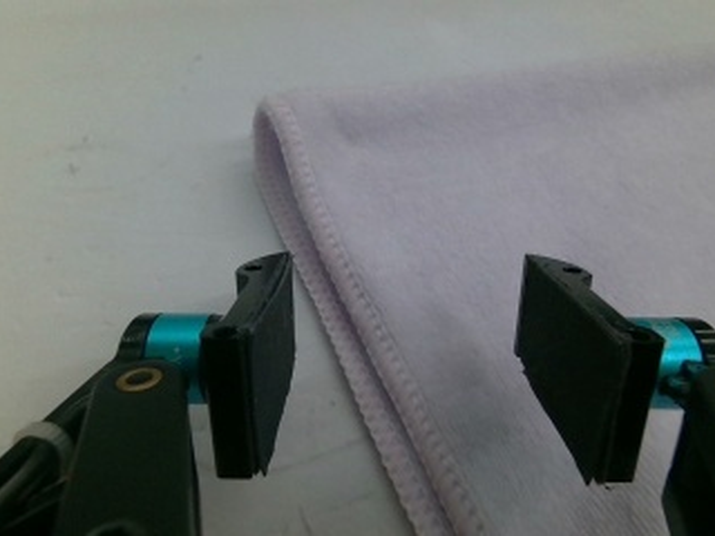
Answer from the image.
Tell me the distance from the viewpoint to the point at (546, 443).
112 mm
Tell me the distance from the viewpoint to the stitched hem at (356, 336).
120 mm
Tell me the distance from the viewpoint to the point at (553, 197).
160 mm
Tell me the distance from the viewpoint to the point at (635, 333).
70 mm
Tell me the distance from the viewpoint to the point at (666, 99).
203 mm
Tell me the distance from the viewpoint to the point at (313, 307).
123 mm
